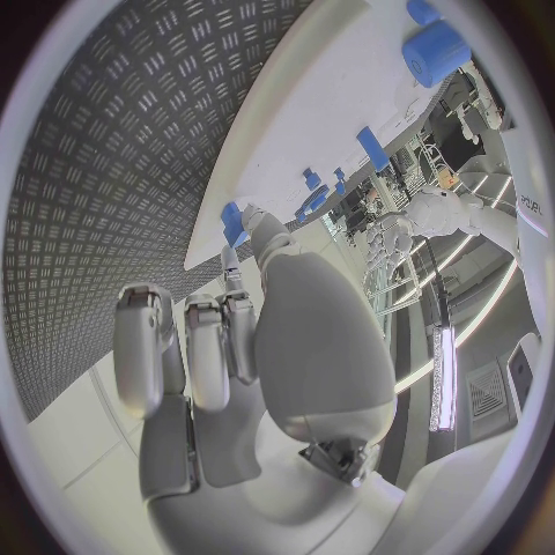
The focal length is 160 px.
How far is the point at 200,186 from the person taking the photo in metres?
0.09

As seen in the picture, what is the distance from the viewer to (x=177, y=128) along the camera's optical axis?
5.0cm

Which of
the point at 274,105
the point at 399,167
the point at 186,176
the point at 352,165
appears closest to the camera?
the point at 274,105

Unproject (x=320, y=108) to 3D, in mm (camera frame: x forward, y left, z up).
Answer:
(67, -28, 77)

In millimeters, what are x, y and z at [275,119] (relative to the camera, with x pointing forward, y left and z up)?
(62, -2, 62)

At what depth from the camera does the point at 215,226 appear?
139 mm

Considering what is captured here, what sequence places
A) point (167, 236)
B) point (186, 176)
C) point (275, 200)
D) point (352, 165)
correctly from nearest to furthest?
point (186, 176) < point (167, 236) < point (275, 200) < point (352, 165)

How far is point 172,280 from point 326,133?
21.3 cm

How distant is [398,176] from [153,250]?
3.414ft

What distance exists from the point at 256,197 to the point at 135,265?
0.382 feet

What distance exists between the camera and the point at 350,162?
0.737 ft

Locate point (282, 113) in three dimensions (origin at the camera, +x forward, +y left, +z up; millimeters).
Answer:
(60, -5, 64)

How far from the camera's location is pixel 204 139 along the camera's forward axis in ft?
0.21

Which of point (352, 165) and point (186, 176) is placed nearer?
point (186, 176)

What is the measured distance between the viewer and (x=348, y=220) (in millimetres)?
1962

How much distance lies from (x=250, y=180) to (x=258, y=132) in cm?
3.9

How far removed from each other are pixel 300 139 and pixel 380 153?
9.5 centimetres

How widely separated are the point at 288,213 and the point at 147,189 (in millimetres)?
246

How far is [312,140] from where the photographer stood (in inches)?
3.80

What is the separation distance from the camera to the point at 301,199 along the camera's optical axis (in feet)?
0.83

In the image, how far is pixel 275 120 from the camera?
0.205 ft

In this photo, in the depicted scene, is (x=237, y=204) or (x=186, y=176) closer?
(x=186, y=176)

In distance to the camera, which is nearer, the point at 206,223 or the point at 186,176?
the point at 186,176
